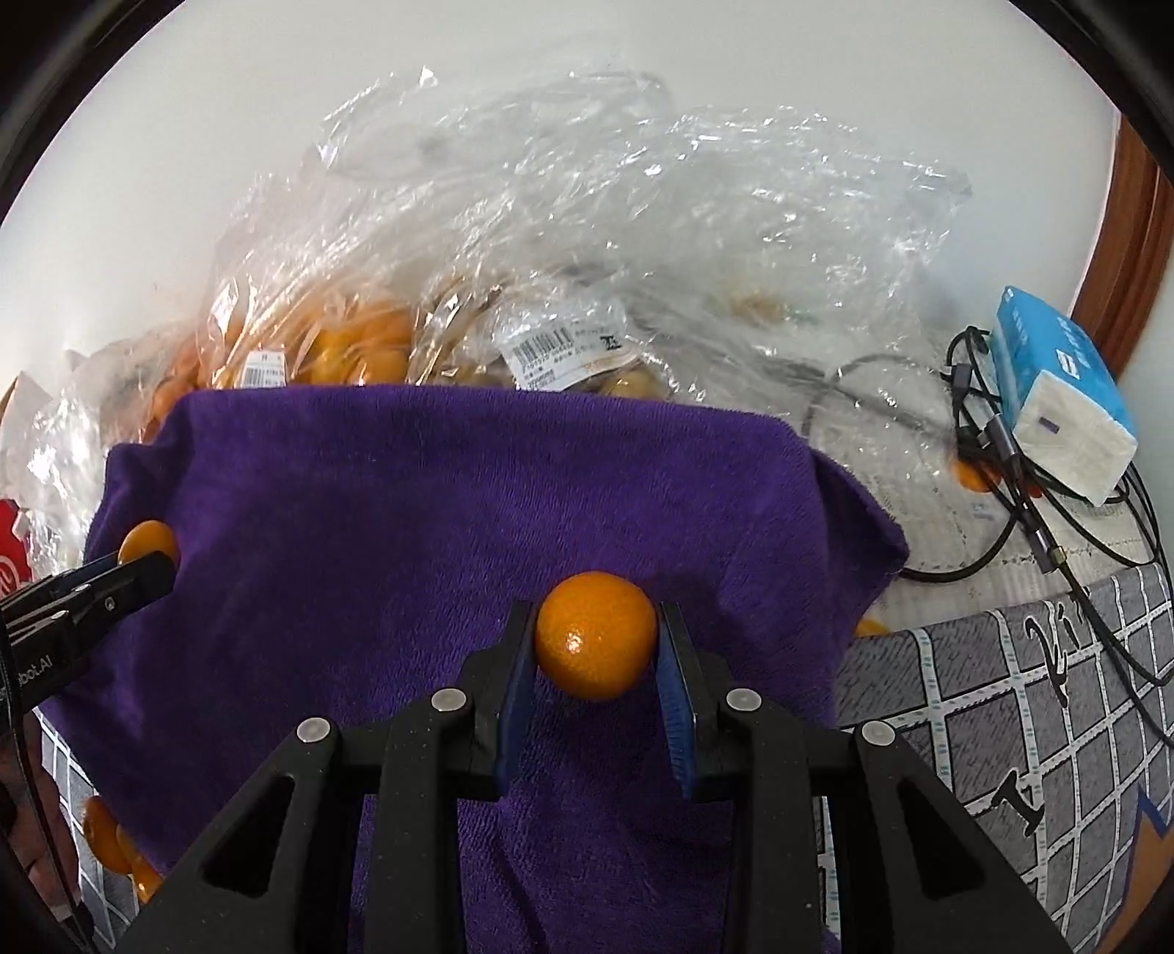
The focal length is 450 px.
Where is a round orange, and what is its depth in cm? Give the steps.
Position in the image: (596, 621)
Edges: (574, 696), (614, 575)
Size in the image = sqrt((614 - 574)**2 + (696 - 575)**2) = 127 px
Physical size ~ 3.1 cm
Distance = focal length * physical size / size in the image = 450 * 3.1 / 127 = 11.0 cm
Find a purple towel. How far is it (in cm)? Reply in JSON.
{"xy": [360, 534], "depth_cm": 16.2}
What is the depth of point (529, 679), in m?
0.093
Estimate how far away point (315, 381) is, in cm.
19.3
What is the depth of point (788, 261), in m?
0.184
